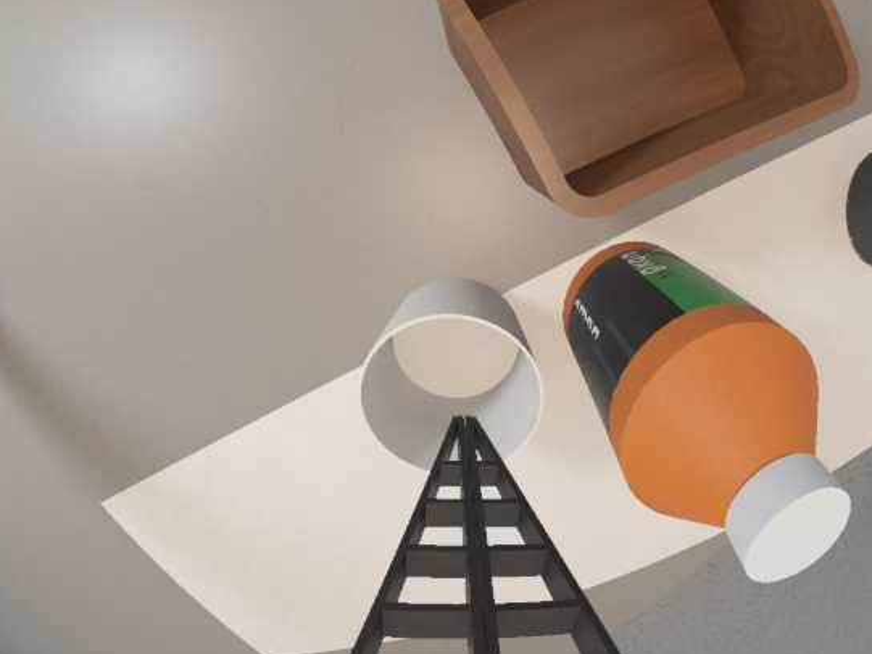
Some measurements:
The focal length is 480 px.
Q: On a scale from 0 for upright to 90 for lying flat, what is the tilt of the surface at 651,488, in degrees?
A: Around 36°
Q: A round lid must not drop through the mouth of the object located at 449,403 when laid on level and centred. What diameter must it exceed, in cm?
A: Around 7 centimetres
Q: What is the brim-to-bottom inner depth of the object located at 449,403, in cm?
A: Around 6 centimetres
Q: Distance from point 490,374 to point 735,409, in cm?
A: Around 14 centimetres
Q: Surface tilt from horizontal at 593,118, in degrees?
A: Around 0°
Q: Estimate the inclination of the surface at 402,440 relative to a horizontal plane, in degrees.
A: Around 87°
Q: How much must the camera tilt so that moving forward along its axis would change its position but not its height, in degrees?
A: Around 68°
